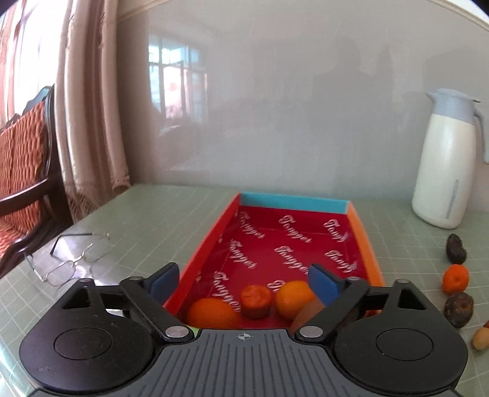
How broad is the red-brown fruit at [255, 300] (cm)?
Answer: 3.0 cm
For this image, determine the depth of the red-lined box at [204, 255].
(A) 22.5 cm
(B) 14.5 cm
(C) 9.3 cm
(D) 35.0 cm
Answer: (A) 22.5 cm
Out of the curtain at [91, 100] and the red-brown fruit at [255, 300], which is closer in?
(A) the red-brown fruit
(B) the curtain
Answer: (A) the red-brown fruit
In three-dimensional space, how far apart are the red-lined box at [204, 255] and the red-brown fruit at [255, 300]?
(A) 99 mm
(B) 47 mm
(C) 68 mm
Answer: (C) 68 mm
